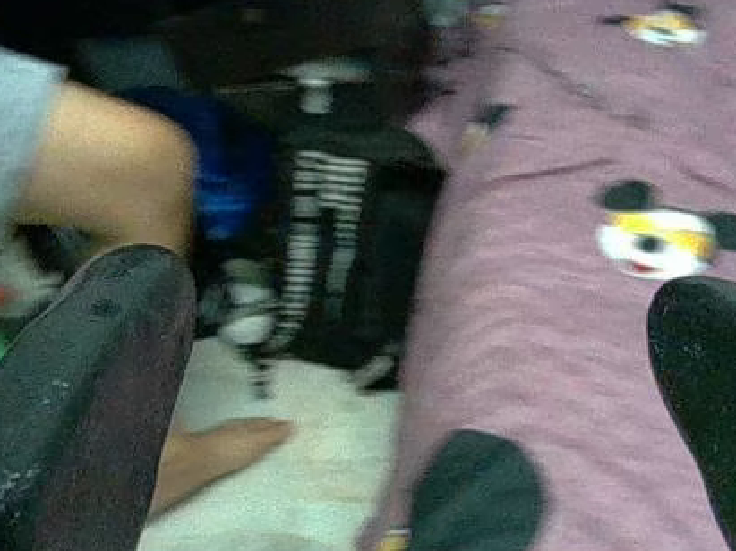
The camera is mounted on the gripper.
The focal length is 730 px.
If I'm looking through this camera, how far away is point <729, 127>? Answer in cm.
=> 74.1 cm
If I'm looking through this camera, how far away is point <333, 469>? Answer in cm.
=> 100.4 cm
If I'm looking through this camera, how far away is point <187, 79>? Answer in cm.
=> 103.3 cm
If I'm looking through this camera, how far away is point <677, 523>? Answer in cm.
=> 41.2 cm
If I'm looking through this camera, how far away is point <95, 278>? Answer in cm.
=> 8.7 cm
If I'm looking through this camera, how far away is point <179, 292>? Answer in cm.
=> 9.7 cm
